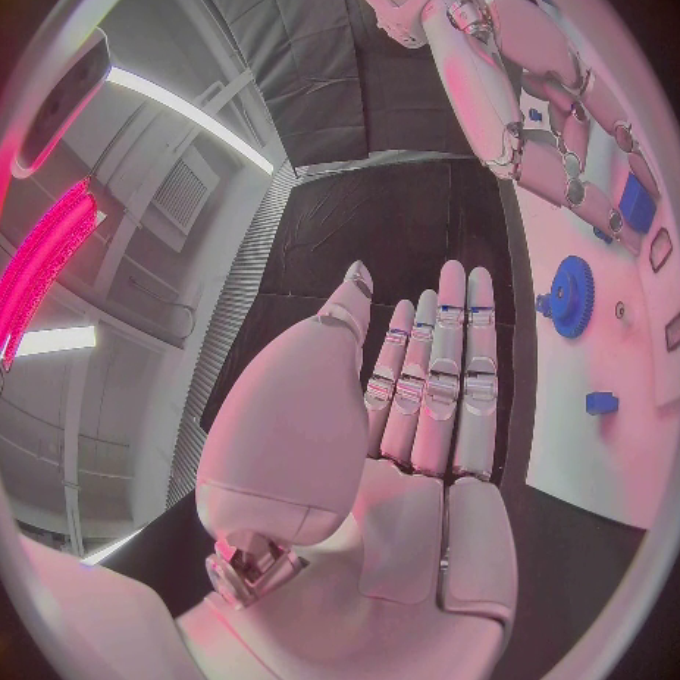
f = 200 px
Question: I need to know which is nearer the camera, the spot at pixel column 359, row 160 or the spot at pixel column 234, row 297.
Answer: The spot at pixel column 359, row 160 is closer to the camera.

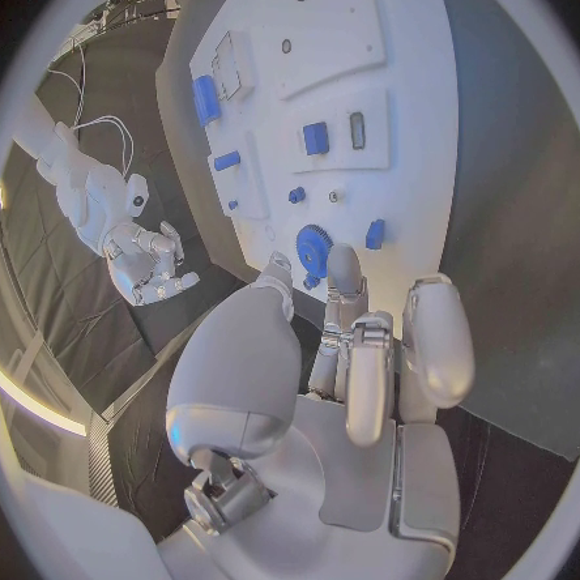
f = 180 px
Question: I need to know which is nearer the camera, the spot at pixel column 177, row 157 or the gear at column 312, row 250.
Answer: The gear at column 312, row 250 is closer to the camera.

